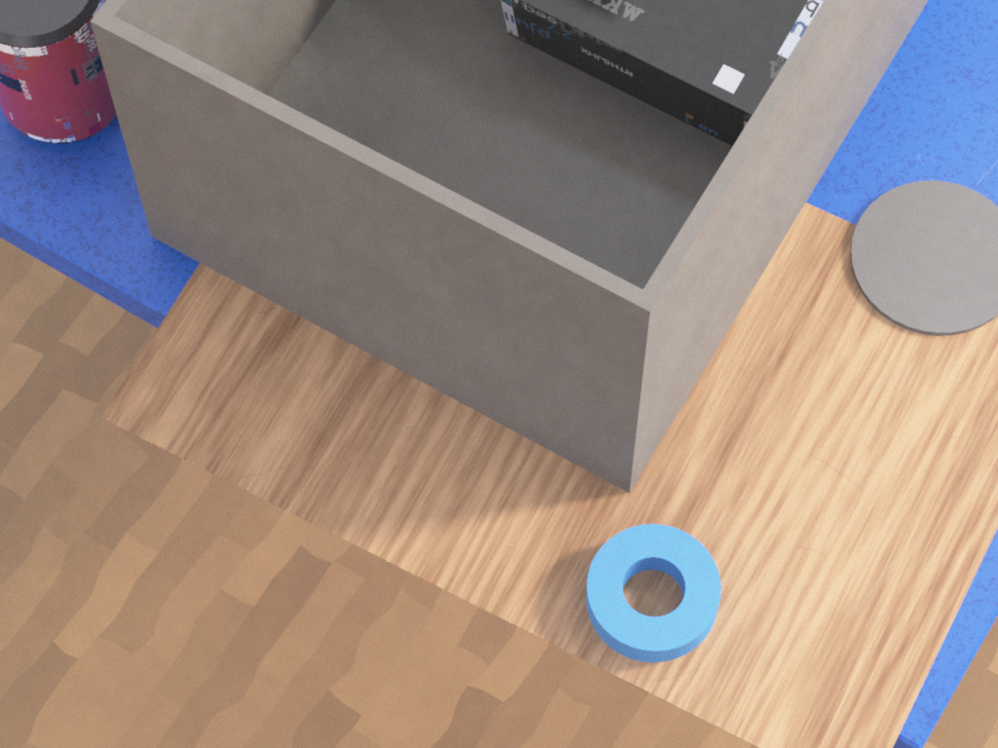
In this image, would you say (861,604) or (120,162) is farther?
(120,162)

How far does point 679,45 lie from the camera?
1358mm

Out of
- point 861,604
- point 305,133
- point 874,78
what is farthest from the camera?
point 874,78

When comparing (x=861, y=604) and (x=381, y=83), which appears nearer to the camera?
(x=861, y=604)

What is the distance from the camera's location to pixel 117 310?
239.4 cm

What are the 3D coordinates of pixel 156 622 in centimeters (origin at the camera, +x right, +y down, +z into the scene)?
(-30.7, 22.3, 226.7)

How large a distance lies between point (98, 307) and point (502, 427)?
1126 millimetres

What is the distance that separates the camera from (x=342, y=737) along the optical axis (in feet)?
7.291

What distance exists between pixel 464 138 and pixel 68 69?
0.221 meters

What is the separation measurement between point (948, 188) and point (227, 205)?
0.400 m

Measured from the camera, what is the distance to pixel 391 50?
1432mm

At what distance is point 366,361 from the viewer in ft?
4.449

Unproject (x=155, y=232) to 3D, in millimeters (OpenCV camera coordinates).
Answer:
(-187, -77, 1379)

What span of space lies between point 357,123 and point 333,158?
248 mm

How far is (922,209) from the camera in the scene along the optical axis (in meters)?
1.387

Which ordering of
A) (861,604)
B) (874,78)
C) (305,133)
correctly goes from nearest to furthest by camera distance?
1. (305,133)
2. (861,604)
3. (874,78)

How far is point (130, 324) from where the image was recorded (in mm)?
2388

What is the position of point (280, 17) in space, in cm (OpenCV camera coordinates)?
(-11.9, -19.5, 138.1)

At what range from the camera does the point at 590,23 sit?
4.482 feet

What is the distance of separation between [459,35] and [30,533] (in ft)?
3.325

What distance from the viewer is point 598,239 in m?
1.382

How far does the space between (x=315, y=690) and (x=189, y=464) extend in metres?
0.248
